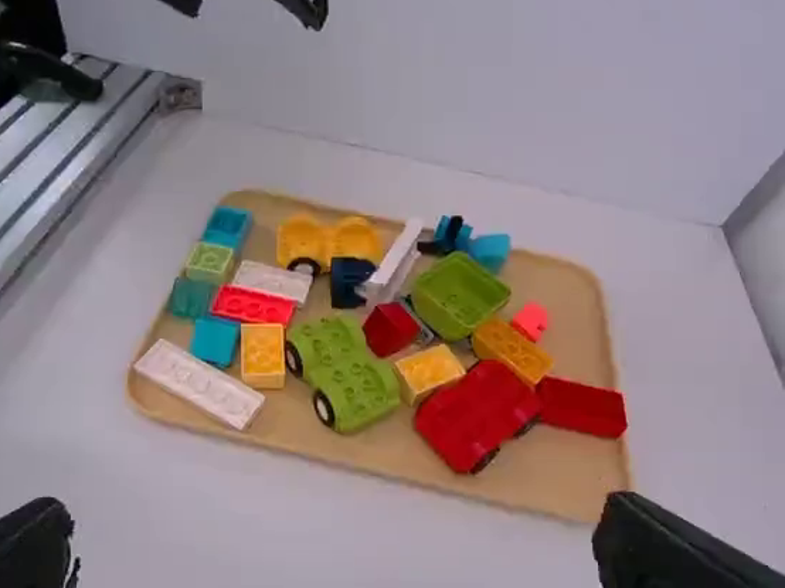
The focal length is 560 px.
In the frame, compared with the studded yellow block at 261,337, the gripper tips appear lower.
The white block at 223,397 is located 32.1 centimeters from the end effector's fingertips.
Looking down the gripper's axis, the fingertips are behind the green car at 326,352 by 30.5 centimeters.
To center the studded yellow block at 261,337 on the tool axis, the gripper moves 5.8 centimeters to the left and 12.6 centimeters down.
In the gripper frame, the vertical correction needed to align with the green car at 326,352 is 13.5 centimeters down.
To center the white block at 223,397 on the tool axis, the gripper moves 8.2 centimeters to the left and 15.3 centimeters down.
